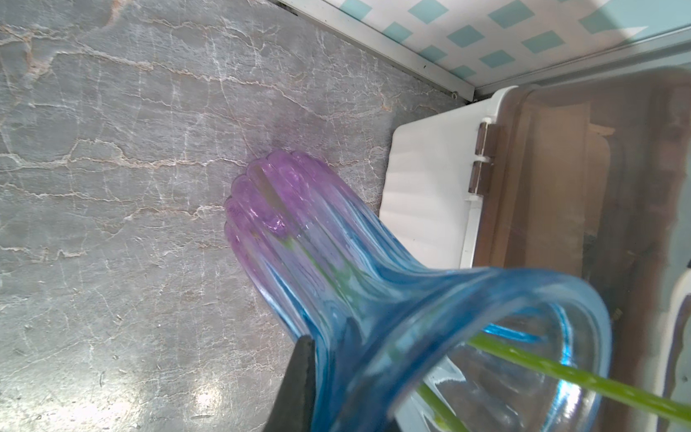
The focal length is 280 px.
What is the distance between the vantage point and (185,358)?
0.811 ft

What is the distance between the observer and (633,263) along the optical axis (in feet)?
0.522

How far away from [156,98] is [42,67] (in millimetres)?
69

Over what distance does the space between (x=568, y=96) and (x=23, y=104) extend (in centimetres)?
36.2

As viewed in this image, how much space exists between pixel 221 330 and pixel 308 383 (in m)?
0.224

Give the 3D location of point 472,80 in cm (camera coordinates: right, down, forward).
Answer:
(18.2, -18.3, 40.6)

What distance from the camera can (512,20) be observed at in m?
0.296

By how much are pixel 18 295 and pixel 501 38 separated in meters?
0.500

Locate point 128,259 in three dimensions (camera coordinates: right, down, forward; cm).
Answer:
(-17.6, 3.3, 21.5)

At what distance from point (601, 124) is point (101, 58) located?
13.23 inches

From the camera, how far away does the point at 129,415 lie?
23.0cm

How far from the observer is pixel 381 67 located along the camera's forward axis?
1.041 feet

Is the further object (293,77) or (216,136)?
(293,77)

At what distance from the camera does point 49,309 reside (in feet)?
0.634

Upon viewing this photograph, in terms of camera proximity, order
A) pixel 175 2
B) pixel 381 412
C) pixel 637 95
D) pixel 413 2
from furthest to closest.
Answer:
pixel 413 2, pixel 175 2, pixel 637 95, pixel 381 412

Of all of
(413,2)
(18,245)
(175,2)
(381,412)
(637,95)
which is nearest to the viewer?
(381,412)

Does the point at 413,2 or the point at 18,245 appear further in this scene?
the point at 413,2

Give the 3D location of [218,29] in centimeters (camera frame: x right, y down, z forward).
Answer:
(-11.1, -15.2, 22.8)

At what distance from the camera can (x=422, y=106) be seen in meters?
0.356

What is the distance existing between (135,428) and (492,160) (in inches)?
13.94

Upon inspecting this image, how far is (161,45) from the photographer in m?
0.208

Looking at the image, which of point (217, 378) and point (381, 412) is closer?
point (381, 412)

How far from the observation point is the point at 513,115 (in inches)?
8.08
